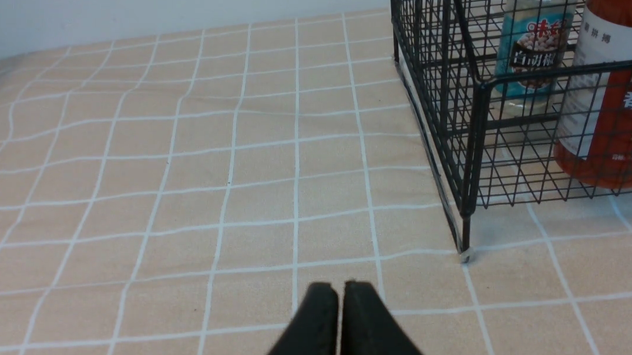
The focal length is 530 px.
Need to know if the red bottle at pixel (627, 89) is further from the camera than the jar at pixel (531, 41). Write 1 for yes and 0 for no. 0
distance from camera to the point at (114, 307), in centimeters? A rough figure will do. 29 centimeters
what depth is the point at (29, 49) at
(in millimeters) 560 millimeters
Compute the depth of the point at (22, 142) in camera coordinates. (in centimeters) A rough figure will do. 43 centimeters
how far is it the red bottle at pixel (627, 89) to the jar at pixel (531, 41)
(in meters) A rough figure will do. 0.07 meters
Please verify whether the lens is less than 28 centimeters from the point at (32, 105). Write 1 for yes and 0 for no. 0
